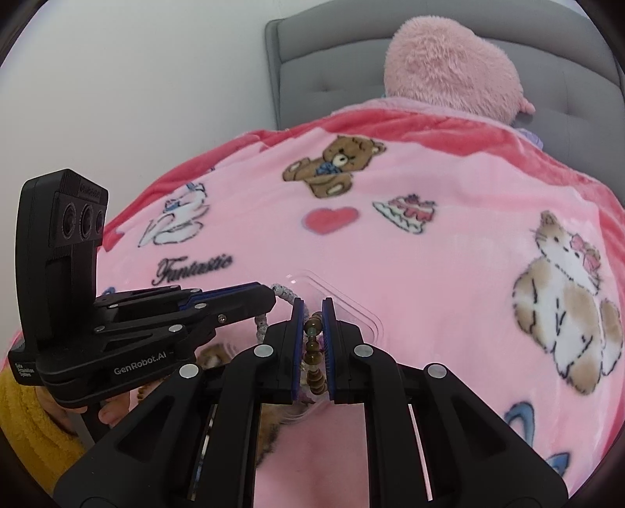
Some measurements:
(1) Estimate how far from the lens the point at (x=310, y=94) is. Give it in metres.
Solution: 0.856
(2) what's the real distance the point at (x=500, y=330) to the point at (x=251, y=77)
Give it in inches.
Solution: 48.2
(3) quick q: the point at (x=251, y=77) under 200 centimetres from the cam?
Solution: Yep.
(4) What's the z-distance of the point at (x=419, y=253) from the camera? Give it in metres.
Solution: 0.269
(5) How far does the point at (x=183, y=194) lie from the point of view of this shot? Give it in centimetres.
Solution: 56.2
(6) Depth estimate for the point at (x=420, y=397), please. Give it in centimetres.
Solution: 6.1
